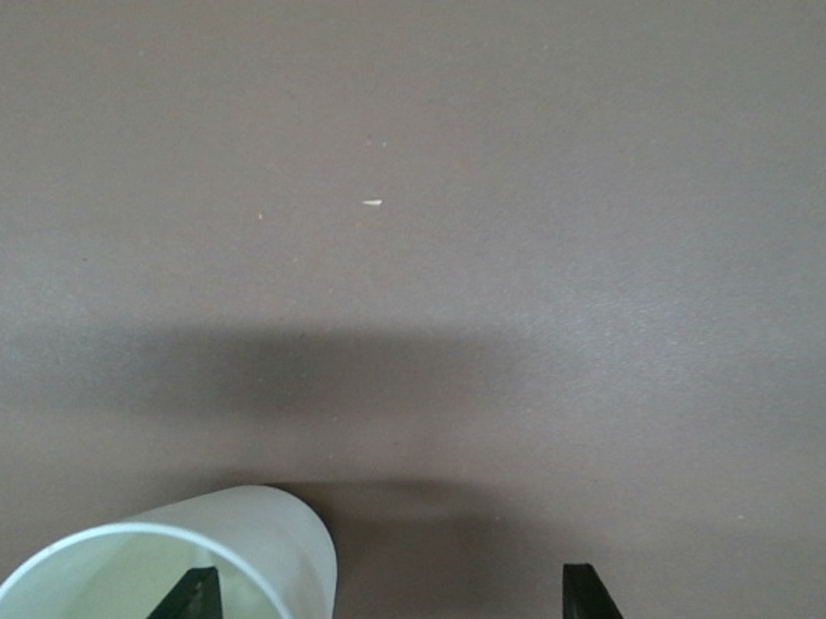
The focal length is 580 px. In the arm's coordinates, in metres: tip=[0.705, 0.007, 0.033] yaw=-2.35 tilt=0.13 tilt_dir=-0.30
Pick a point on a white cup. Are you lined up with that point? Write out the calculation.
White cup: at (77, 598)
Going straight down, the gripper lands at: (403, 535)
Error right in the picture ≈ -0.076 m
Error up in the picture ≈ 0.001 m
Picture right, in the arm's axes = (cos(yaw), sin(yaw)) = (cos(-2.35), sin(-2.35)) = (-0.703, -0.711)
Picture up, in the arm's axes = (-sin(yaw), cos(yaw)) = (0.711, -0.703)
Move = error right * picture right + error up * picture up = -0.076 * (-0.703, -0.711) + 0.001 * (0.711, -0.703) = (0.054, 0.053) m
Target = tip + move = (0.705, 0.007) + (0.054, 0.053) = (0.759, 0.060) m
Distance to move = sqrt(0.054^2 + 0.053^2) = 0.076 m
Lined up (within 0.02 m)? 0.076 >= 0.02, so no
